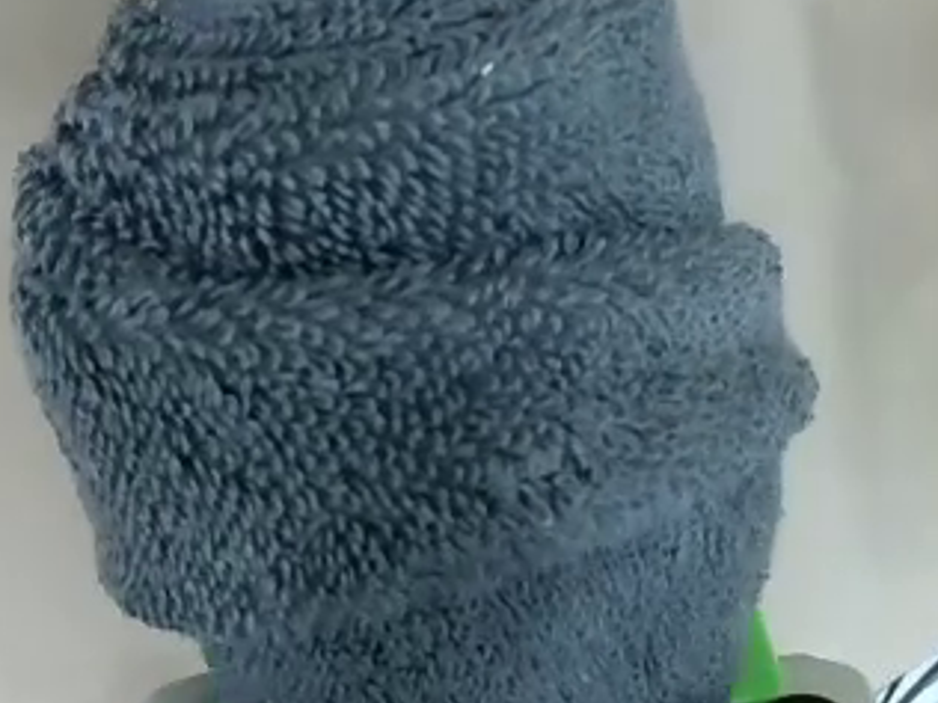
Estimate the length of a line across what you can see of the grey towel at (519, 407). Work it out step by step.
Actual span ≈ 6.8 cm
Endpoints: (99, 555), (782, 315)
Apparent span = sqrt((782 - 99)^2 + (555 - 315)^2) = 724 px
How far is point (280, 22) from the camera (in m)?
0.086
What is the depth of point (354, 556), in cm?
8.7
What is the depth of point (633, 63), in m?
0.090
